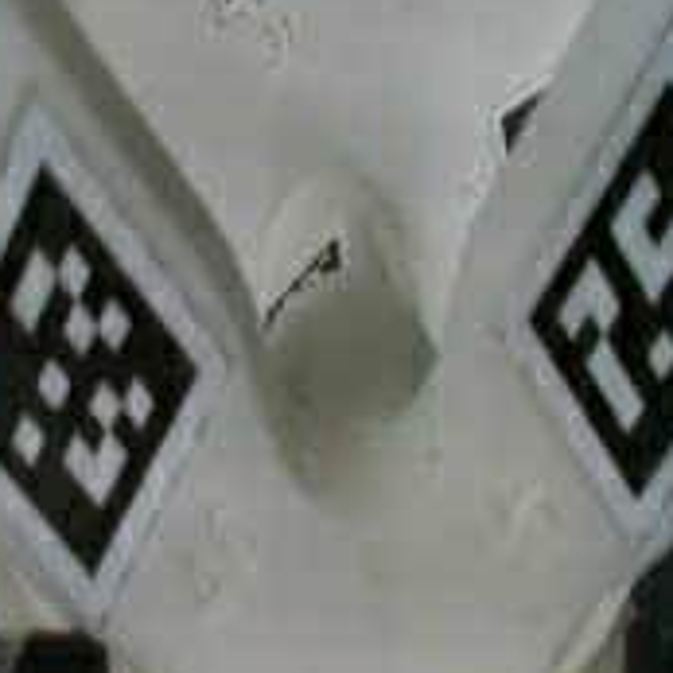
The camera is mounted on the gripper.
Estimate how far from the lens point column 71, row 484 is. Approx. 2.7 inches.
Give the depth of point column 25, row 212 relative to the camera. Approx. 2.5 inches.
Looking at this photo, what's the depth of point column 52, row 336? Approx. 2.6 inches.
